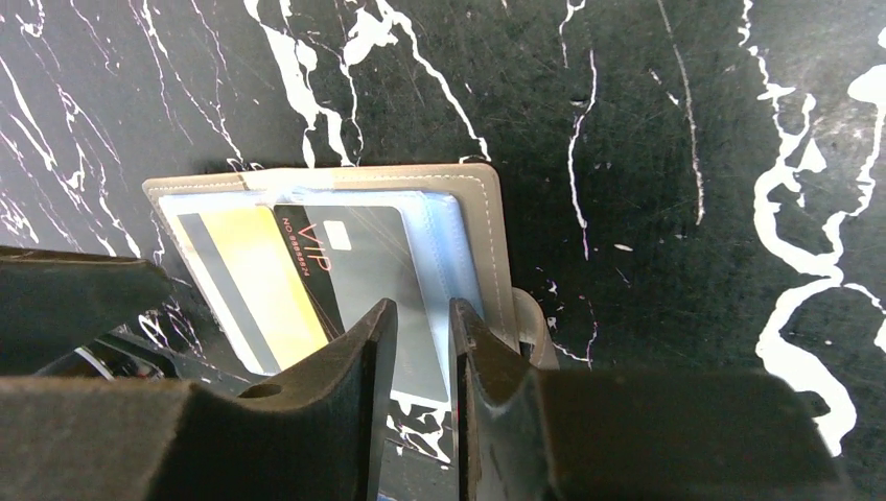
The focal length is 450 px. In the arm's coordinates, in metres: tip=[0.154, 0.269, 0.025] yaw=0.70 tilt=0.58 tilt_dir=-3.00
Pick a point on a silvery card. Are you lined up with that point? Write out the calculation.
Silvery card: pixel (371, 261)
Going straight down, the gripper lands at: (430, 297)
Error right in the picture ≈ -0.023 m
Error up in the picture ≈ 0.009 m
Picture right, in the arm's axes = (cos(yaw), sin(yaw)) = (cos(0.70), sin(0.70)) = (0.765, 0.644)
Picture up, in the arm's axes = (-sin(yaw), cos(yaw)) = (-0.644, 0.765)
Move = error right · picture right + error up · picture up = -0.023 · (0.765, 0.644) + 0.009 · (-0.644, 0.765) = (-0.023, -0.008) m
New position = tip + move = (0.154, 0.269) + (-0.023, -0.008) = (0.131, 0.261) m
Distance to move = √((-0.023)² + (-0.008)²) = 0.024 m
Lined up (within 0.02 m)? 0.024 ≥ 0.02, so no
